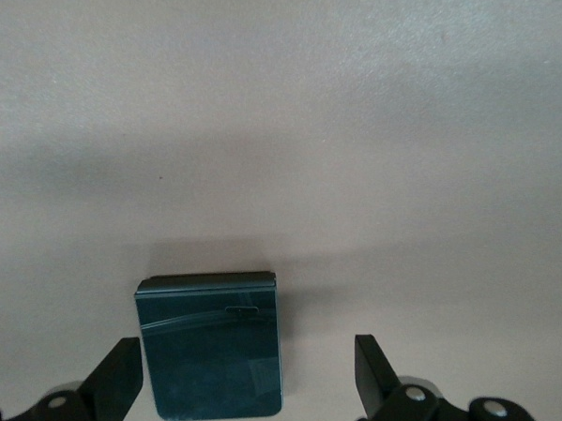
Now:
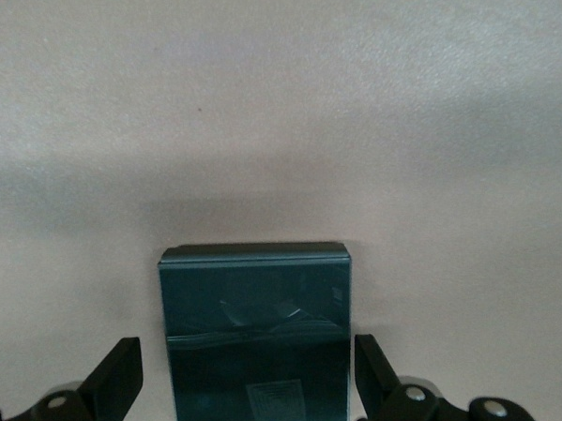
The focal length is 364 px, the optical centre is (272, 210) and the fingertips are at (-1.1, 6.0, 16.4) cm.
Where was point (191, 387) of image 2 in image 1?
[165, 380]
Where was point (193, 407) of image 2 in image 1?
[167, 395]
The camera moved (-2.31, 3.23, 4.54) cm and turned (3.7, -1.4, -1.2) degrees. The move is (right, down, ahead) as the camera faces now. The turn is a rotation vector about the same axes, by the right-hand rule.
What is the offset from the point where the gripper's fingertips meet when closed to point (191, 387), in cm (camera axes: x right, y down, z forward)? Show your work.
In image 1: (165, 380)
Lens distortion: small
Without the rotation = (165, 380) rotated by (-3.7, 1.4, 1.2) degrees = (167, 406)
Disparity in x = 167 − 191 = -24 px
Pixels from centre = 167 − 272 = -105 px
Depth = (focal length × move right − pixels from centre × move ahead) / disparity = (364 × (-2.31) − (-105) × 4.54) / (-24) = (-840.84 − (-476.7)) / (-24) = -364.14 / (-24) = 15.2 cm
Right of the camera = (x − centre x) × depth / focal length = (191 − 272) × 15.2 / 364 = -3.4 cm
Down from the camera = (y − centre y) × depth / focal length = (387 − 210) × 15.2 / 364 = 7.4 cm
From the fingertips = (right, down, depth) − fingertips = (-3.4, 7.4, 15.2) − (-1.1, 6.0, 16.4) = (-2.3, 1.4, -1.2) cm
Would closing now pinch that exact spot? maybe
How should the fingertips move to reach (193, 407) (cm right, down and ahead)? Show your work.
In image 1: (167, 395)
Lens distortion: small
Without the rotation = (167, 395) rotated by (-3.7, 1.4, 1.2) degrees = (169, 422)
Disparity in x = 169 − 193 = -24 px
Pixels from centre = 169 − 272 = -103 px
Depth = (focal length × move right − pixels from centre × move ahead) / disparity = (364 × (-2.31) − (-103) × 4.54) / (-24) = (-840.84 − (-467.62)) / (-24) = -373.22 / (-24) = 15.6 cm
Right of the camera = (x − centre x) × depth / focal length = (193 − 272) × 15.6 / 364 = -3.4 cm
Down from the camera = (y − centre y) × depth / focal length = (407 − 210) × 15.6 / 364 = 8.4 cm
From the fingertips = (right, down, depth) − fingertips = (-3.4, 8.4, 15.6) − (-1.1, 6.0, 16.4) = (-2.3, 2.4, -0.8) cm
Would closing now pinch that exact spot? no
